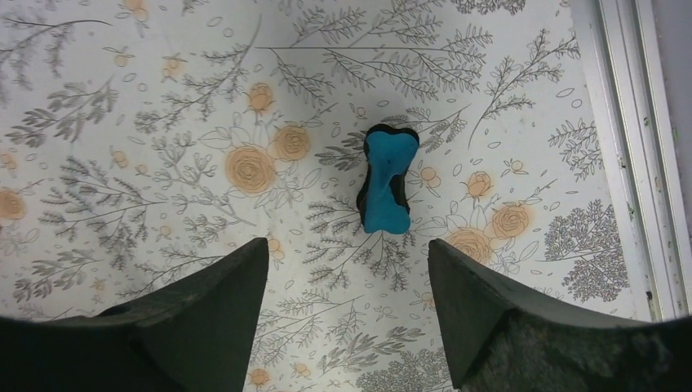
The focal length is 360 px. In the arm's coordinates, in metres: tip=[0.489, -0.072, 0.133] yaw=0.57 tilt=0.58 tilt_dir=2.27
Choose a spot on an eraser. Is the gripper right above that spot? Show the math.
Eraser: at (386, 180)
Spot straight below the gripper: (363, 173)
Error right in the image ≈ 0.018 m
Error up in the image ≈ 0.002 m
Image right, in the arm's axes = (cos(yaw), sin(yaw)) = (cos(0.57), sin(0.57)) = (0.842, 0.540)
Image up, in the arm's axes = (-sin(yaw), cos(yaw)) = (-0.540, 0.842)
Move = error right × image right + error up × image up = 0.018 × (0.842, 0.540) + 0.002 × (-0.540, 0.842) = (0.014, 0.011) m
Goal = tip + move = (0.489, -0.072) + (0.014, 0.011) = (0.503, -0.061) m
Distance to move = √(0.014² + 0.011²) = 0.018 m
Lined up (within 0.02 m)? 0.018 < 0.02, so yes
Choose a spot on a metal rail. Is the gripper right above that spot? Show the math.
Metal rail: at (636, 163)
Spot straight below the gripper: (363, 173)
Error right in the image ≈ 0.196 m
Error up in the image ≈ 0.011 m
Image right, in the arm's axes = (cos(yaw), sin(yaw)) = (cos(0.57), sin(0.57)) = (0.842, 0.540)
Image up, in the arm's axes = (-sin(yaw), cos(yaw)) = (-0.540, 0.842)
Move = error right × image right + error up × image up = 0.196 × (0.842, 0.540) + 0.011 × (-0.540, 0.842) = (0.159, 0.115) m
Goal = tip + move = (0.489, -0.072) + (0.159, 0.115) = (0.648, 0.043) m
Distance to move = √(0.159² + 0.115²) = 0.196 m
Lined up (within 0.02 m)? 0.196 ≥ 0.02, so no
